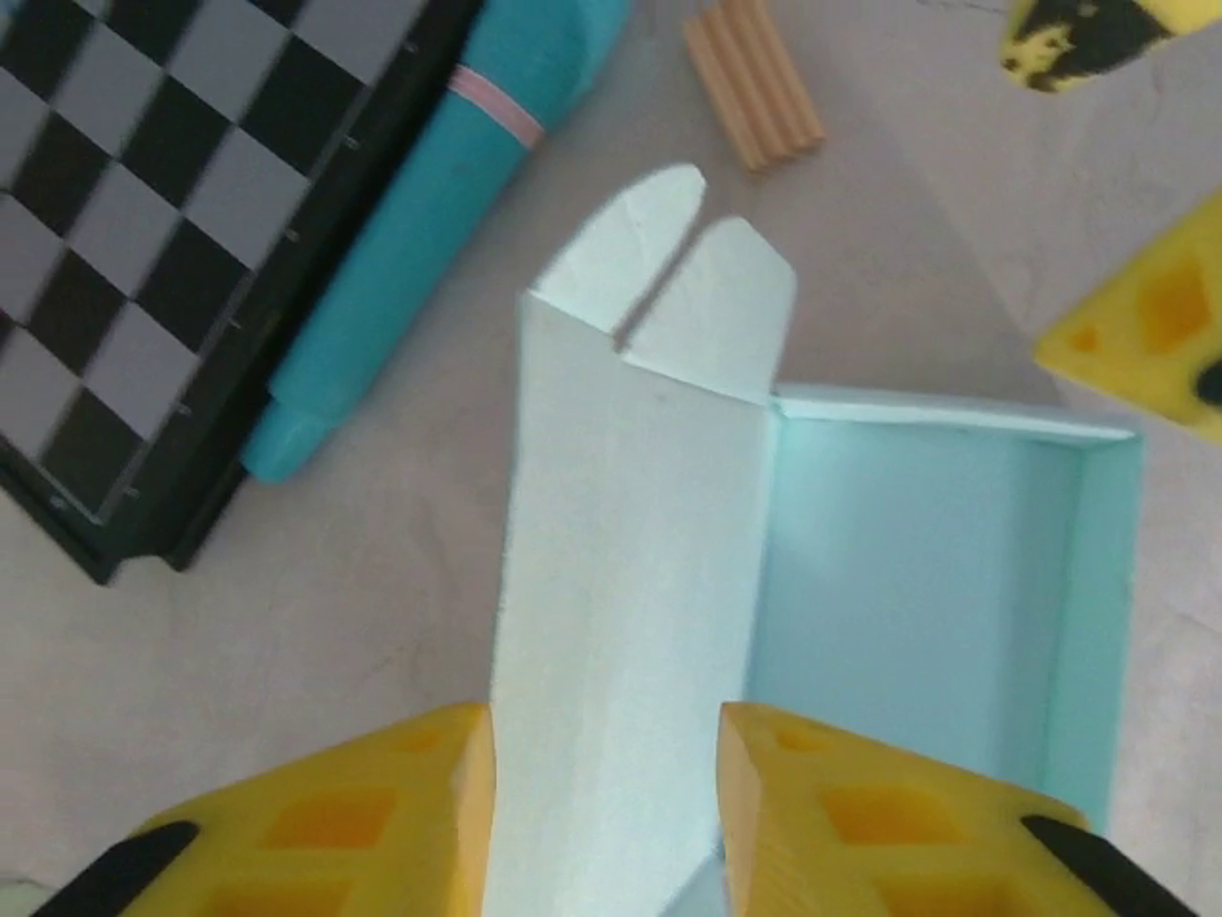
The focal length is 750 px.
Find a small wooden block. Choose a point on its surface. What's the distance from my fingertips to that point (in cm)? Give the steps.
Where the fingertips would meet: at (606, 744), depth ≈ 9.3 cm
Small wooden block: at (749, 75), depth ≈ 25.8 cm
Ahead = object depth − fingertip depth = 25.8 − 9.3 = 16.5 cm
Right of the fingertips ≈ 5.1 cm
Down from the fingertips ≈ -16.9 cm
Distance = √(ahead² + right² + down²) = √(16.5² + 5.1² + (-16.9)²) = 24.2 cm
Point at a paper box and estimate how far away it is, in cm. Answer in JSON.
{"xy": [898, 568], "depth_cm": 25.9}
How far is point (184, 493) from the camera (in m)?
0.300
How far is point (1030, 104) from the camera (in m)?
0.250
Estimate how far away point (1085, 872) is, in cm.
5.6
